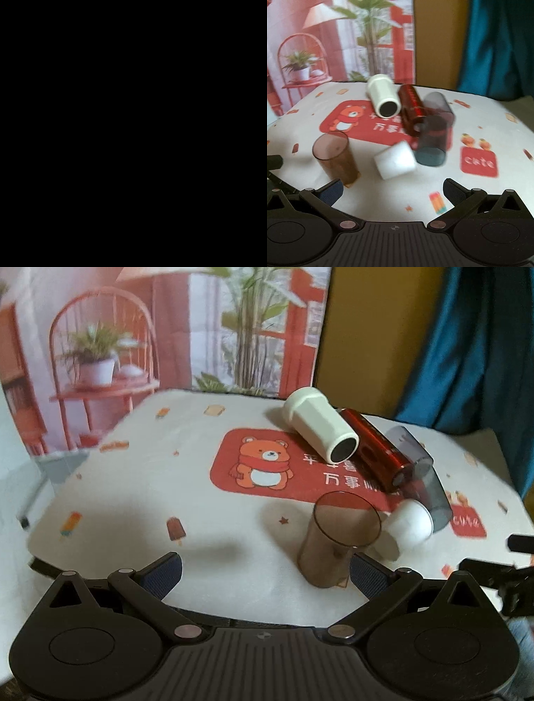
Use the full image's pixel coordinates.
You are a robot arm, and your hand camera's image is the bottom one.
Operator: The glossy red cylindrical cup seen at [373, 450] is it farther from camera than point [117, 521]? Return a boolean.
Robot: True
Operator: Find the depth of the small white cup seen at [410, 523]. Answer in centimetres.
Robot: Roughly 28.3 cm.
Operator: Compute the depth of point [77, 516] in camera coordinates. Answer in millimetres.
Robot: Roughly 302 mm.
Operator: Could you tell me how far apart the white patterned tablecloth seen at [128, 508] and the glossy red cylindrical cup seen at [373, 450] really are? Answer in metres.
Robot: Roughly 0.390 m.
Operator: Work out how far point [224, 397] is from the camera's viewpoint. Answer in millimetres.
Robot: Roughly 597 mm.
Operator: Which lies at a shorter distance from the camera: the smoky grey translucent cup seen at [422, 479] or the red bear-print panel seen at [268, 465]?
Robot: The smoky grey translucent cup.
